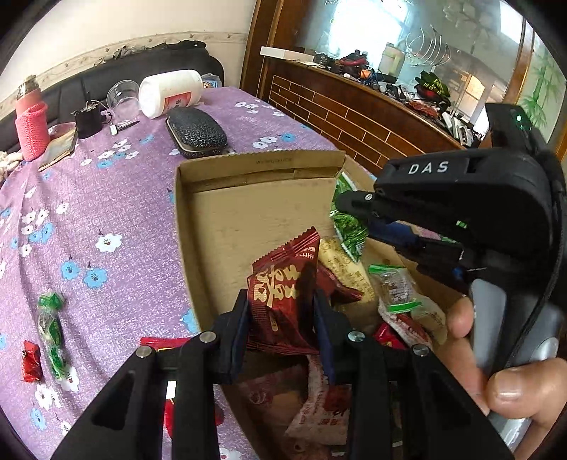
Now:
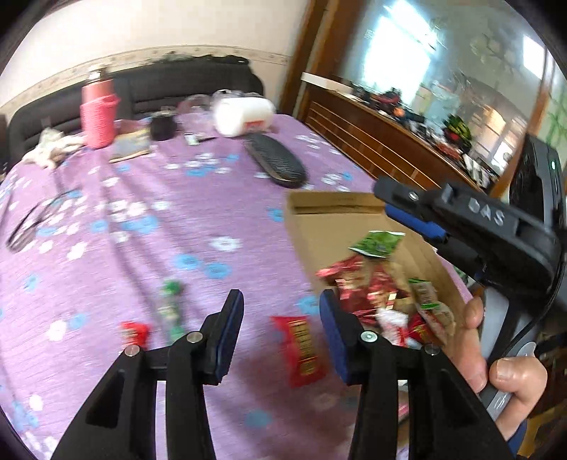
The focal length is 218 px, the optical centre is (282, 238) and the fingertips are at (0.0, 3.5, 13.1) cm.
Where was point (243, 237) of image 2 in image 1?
[131, 230]
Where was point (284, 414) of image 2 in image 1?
out of view
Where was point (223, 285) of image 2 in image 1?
[98, 296]
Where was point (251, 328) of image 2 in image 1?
[119, 355]
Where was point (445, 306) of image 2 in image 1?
[432, 303]
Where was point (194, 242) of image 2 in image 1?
[80, 245]
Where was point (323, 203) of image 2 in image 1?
[237, 171]
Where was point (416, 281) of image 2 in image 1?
[382, 268]
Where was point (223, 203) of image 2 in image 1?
[120, 193]
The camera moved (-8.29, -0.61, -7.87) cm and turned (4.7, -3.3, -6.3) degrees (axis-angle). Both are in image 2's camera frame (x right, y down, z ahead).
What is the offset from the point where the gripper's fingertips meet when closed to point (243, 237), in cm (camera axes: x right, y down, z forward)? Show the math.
Same point in image 1: (131, 230)
Lens distortion: too large to triangulate
Depth by eye ≈ 25.0 cm
Right of the camera = (x - centre x) · depth / focal length = (243 - 282) · 25.0 / 218 = -4.5 cm
Down from the camera = (y - centre y) · depth / focal length = (237 - 238) · 25.0 / 218 = -0.1 cm
Offset = (right, down, depth) - fingertips = (-4.5, -0.1, 25.0) - (0.0, 3.5, 13.1) = (-4.5, -3.6, 11.9) cm
Would closing now pinch that exact spot? no
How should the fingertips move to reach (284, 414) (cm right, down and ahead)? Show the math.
Same point in image 1: out of view, so can't triangulate
Depth by eye ≈ 13.5 cm
Right of the camera ≈ 0.2 cm
Down from the camera ≈ 14.4 cm
Offset = (right, down, depth) - fingertips = (0.2, 14.4, 13.5) - (0.0, 3.5, 13.1) = (0.2, 10.9, 0.4) cm
Would closing now pinch that exact spot? no
